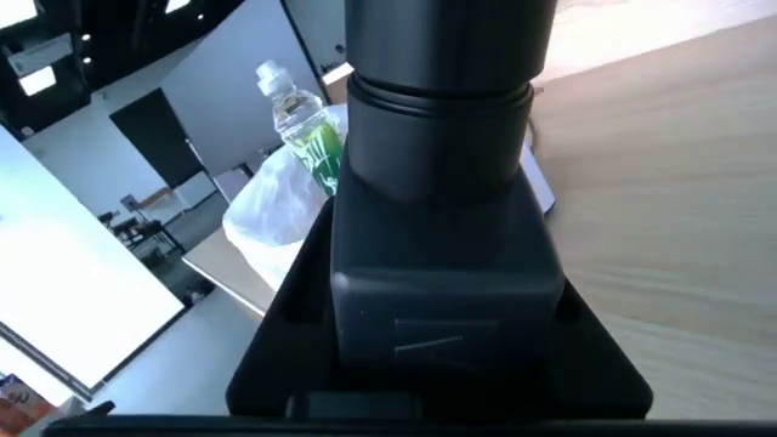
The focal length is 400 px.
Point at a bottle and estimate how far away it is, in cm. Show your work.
Pixel: (306, 129)
Endpoints: (282, 137), (326, 114)
Size in pixels = √((326 - 282)² + (137 - 114)²) = 50 px
True size ≈ 6.4 cm
Depth = focal length × true size / size in pixels = 400 × 6.4 / 50 = 51.2 cm
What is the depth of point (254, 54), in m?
0.934
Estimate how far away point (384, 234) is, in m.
0.069
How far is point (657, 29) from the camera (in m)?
0.488
